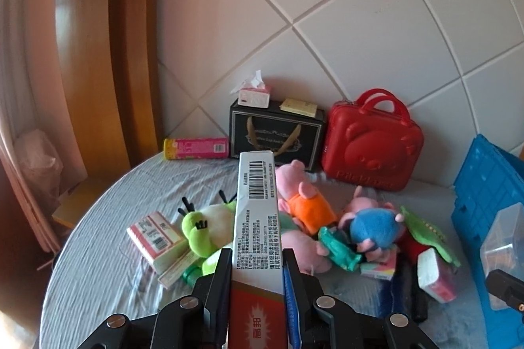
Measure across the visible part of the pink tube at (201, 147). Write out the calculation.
True size ≈ 20.7 cm
Edges: (163, 149), (228, 147)
Apparent size = sqrt((228 - 163)^2 + (149 - 147)^2) = 65 px
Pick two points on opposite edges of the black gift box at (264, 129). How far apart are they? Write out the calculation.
True size ≈ 28.6 cm
Edges: (229, 123), (323, 140)
Apparent size = sqrt((323 - 229)^2 + (140 - 123)^2) = 96 px
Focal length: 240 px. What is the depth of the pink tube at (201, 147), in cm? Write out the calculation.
Distance = focal length * true size / apparent size = 240 * 20.7 / 65 = 76.4 cm
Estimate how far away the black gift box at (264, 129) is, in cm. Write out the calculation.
Distance = focal length * true size / apparent size = 240 * 28.6 / 96 = 71.5 cm
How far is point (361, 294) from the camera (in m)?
0.452
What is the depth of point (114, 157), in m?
0.847
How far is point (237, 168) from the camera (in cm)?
75.5
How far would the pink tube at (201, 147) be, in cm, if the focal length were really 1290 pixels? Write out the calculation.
Distance = focal length * true size / apparent size = 1290 * 20.7 / 65 = 410.8 cm
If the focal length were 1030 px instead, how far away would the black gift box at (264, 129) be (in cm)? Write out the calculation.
Distance = focal length * true size / apparent size = 1030 * 28.6 / 96 = 306.9 cm
